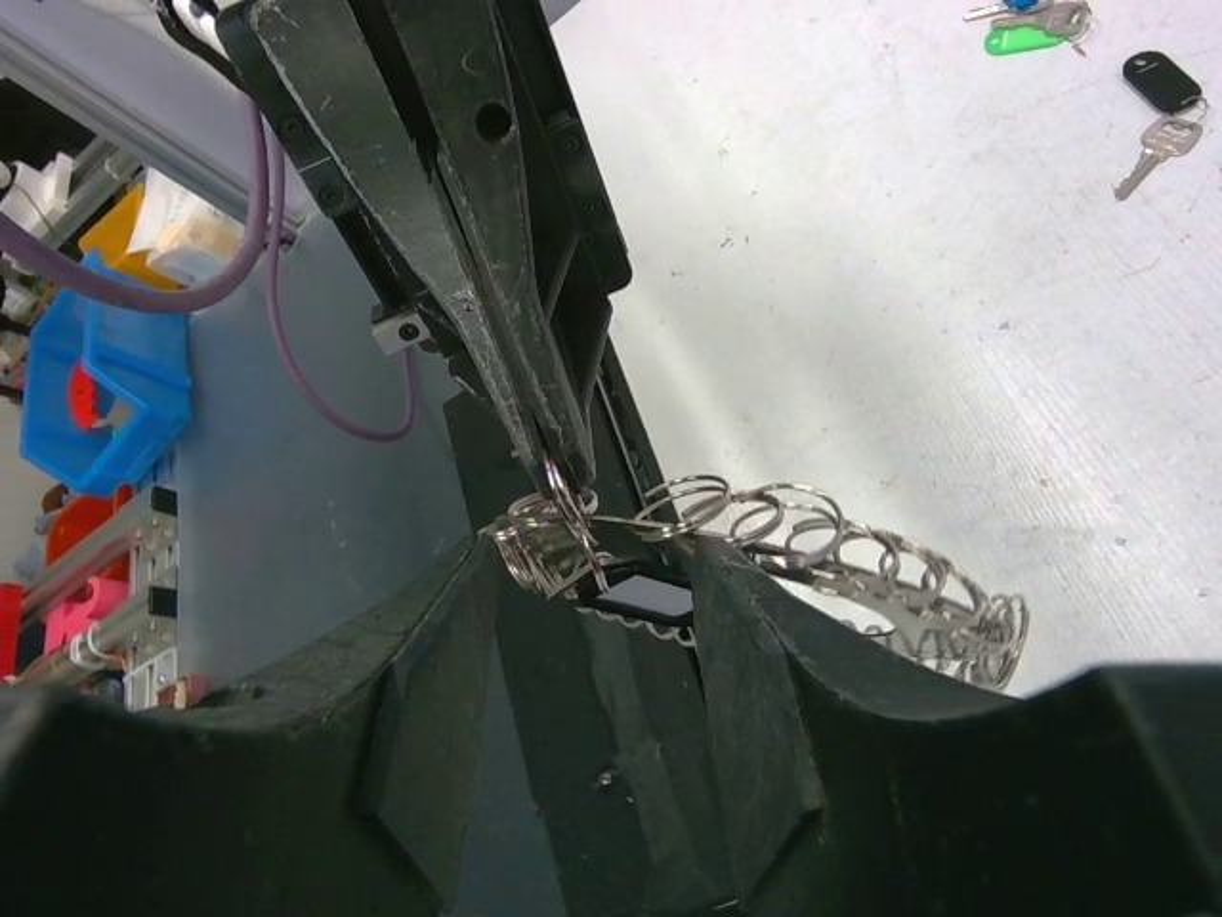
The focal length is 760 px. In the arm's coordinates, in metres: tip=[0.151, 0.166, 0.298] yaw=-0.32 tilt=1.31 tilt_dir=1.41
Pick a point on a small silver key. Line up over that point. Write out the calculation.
Small silver key: pixel (1169, 138)
Where the gripper would land: (624, 565)
Gap right in the picture ~ 0.186 m
Gap up in the picture ~ 0.279 m
Picture right, in the arm's axes = (cos(yaw), sin(yaw)) = (cos(-0.32), sin(-0.32)) = (0.949, -0.315)
Picture up, in the arm's axes = (-sin(yaw), cos(yaw)) = (0.315, 0.949)
Move = gap right * picture right + gap up * picture up = 0.186 * (0.949, -0.315) + 0.279 * (0.315, 0.949) = (0.264, 0.206) m
New position = tip + move = (0.151, 0.166) + (0.264, 0.206) = (0.415, 0.372) m
Length of the move = sqrt(0.264**2 + 0.206**2) = 0.335 m
Lined up before the move (within 0.02 m)? 0.335 >= 0.02, so no
